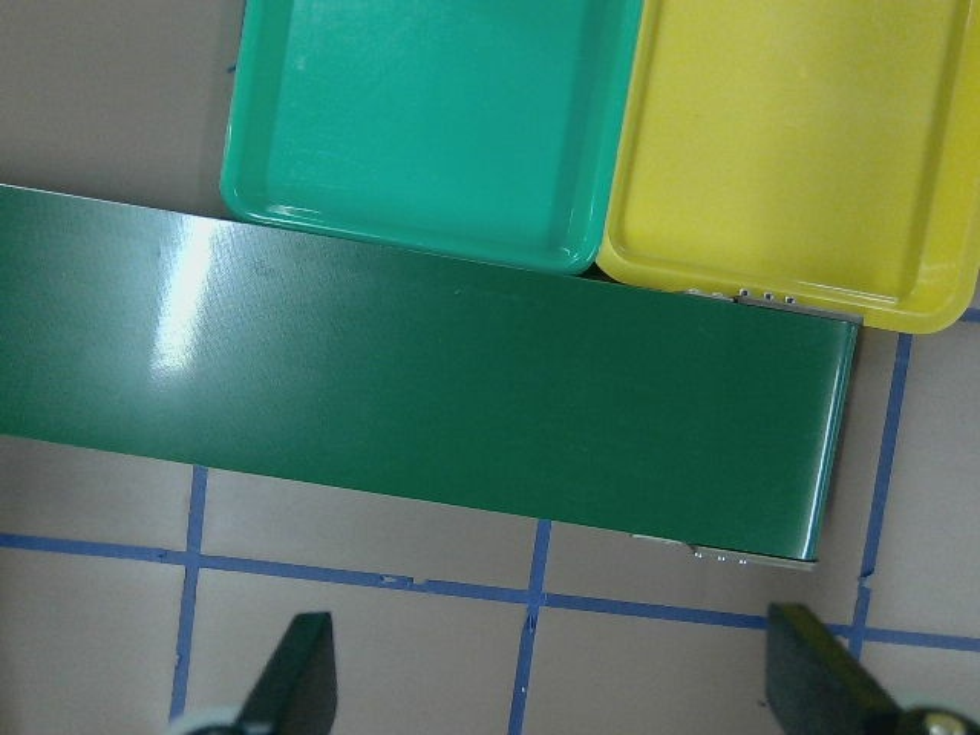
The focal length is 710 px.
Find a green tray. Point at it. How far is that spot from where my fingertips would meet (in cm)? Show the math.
Where the fingertips would meet: pixel (545, 624), depth ≈ 16.0 cm
Green tray: pixel (440, 126), depth ≈ 48.4 cm
Forward = object depth − fingertip depth = 48.4 − 16.0 = 32.4 cm
Right of the fingertips ≈ -4.8 cm
Down from the fingertips ≈ -22.2 cm
Distance = √(forward² + right² + down²) = √(32.4² + (-4.8)² + (-22.2)²) = 39.6 cm
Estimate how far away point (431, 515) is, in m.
0.50
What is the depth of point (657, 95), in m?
0.49
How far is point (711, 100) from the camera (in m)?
0.49
